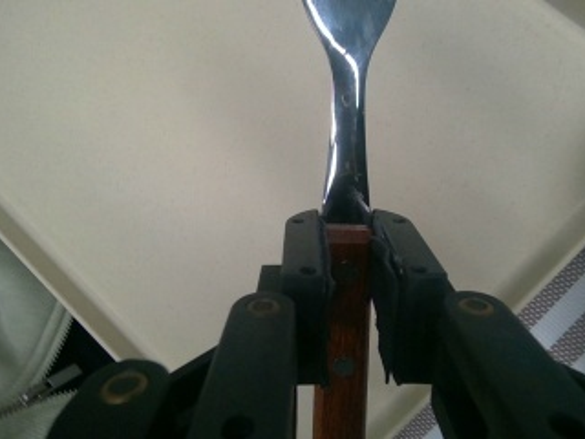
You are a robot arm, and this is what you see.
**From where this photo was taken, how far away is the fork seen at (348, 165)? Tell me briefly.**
Roughly 3.8 inches.

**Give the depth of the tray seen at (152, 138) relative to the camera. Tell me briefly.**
Looks like 8.4 inches.

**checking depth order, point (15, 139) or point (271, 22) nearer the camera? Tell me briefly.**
Point (271, 22) sits closer.

